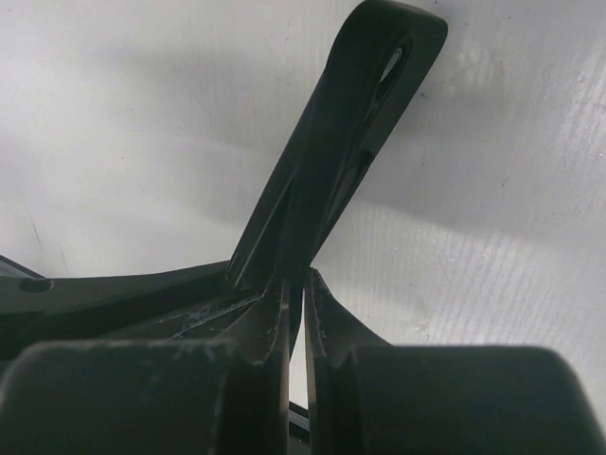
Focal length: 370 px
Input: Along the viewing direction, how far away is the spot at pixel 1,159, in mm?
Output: about 343mm
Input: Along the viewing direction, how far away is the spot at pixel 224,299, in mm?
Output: about 147mm
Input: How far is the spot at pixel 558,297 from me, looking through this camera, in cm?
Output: about 15.4cm
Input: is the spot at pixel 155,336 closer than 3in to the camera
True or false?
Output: false
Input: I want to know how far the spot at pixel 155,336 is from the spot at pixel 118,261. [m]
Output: about 0.217m
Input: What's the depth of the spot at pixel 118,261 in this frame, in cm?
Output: about 31.4cm
